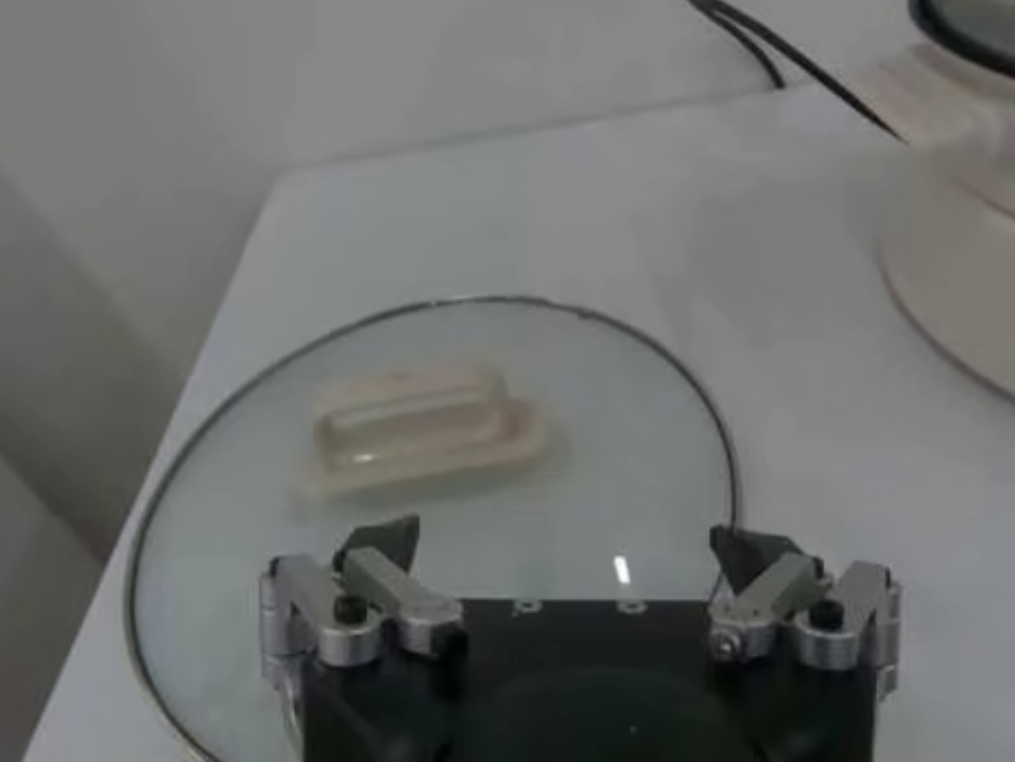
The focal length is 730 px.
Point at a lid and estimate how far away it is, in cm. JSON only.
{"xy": [576, 521], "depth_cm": 30.1}
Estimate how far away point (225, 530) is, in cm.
32.3
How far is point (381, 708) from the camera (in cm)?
13.2
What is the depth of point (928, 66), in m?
0.287
